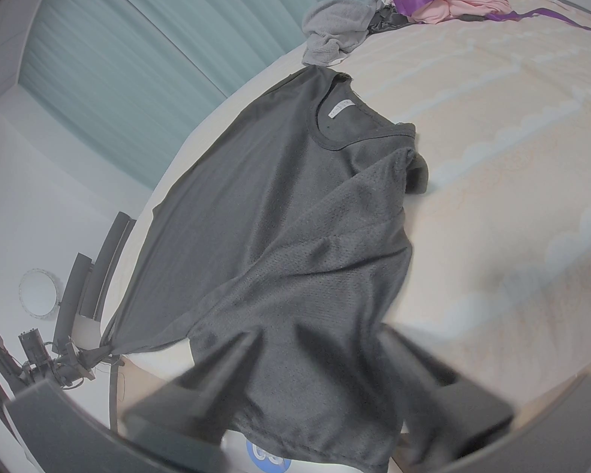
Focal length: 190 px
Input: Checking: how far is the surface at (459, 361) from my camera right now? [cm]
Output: 5.9
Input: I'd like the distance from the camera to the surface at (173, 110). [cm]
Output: 140.6
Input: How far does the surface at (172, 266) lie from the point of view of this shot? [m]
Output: 0.272
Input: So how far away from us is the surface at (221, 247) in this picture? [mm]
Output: 209
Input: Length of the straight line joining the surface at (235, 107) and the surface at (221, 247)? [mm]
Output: 660
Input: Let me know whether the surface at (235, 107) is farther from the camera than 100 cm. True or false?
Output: false
